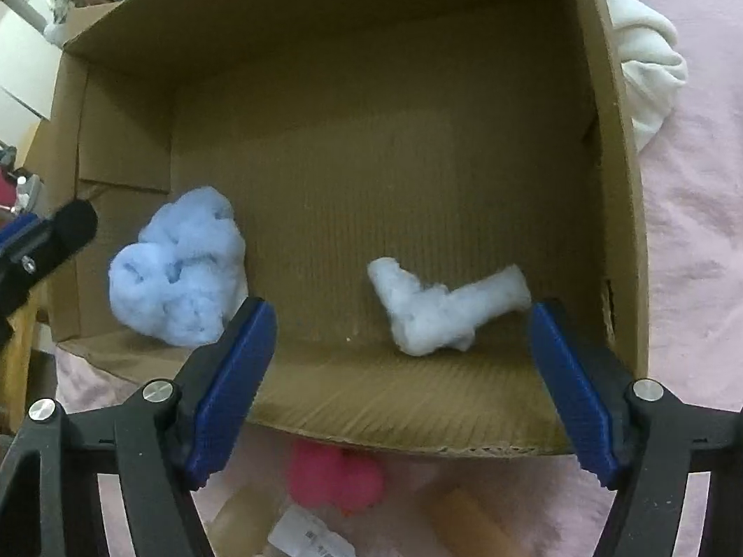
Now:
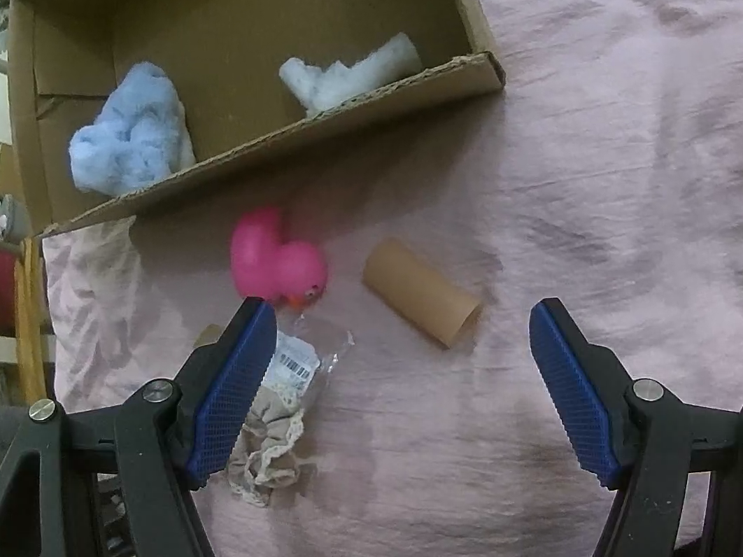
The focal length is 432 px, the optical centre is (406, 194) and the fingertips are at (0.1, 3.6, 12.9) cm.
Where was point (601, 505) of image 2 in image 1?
out of view
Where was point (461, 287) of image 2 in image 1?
[517, 541]
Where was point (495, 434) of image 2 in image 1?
out of view
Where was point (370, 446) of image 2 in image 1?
out of view
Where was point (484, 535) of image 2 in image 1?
out of view
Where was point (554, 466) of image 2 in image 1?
out of view
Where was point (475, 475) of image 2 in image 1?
out of view
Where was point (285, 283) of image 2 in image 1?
[339, 489]
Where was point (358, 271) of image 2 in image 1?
[417, 499]
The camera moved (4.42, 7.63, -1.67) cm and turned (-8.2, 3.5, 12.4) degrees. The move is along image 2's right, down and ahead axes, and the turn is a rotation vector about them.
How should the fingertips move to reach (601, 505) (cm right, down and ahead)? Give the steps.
In image 1: out of view, so can't triangulate
Estimated depth ≈ 11.1 cm
Right of the camera ≈ 6.9 cm
Down from the camera ≈ 11.0 cm
From the fingertips = (right, down, depth) − fingertips = (6.9, 11.0, 11.1) − (0.1, 3.6, 12.9) = (6.8, 7.4, -1.8) cm
Between the fingers? no
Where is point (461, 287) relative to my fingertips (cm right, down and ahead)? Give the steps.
In image 1: (517, 541)
Lens distortion: too large to triangulate
Estimated depth ≈ 17.0 cm
Right of the camera = (x − centre x) × depth ÷ focal length = (461 − 406) × 17.0 ÷ 432 = 2.2 cm
Down from the camera = (y − centre y) × depth ÷ focal length = (287 − 194) × 17.0 ÷ 432 = 3.7 cm
From the fingertips = (right, down, depth) − fingertips = (2.2, 3.7, 17.0) − (0.1, 3.6, 12.9) = (2.1, 0.1, 4.1) cm
Between the fingers? no
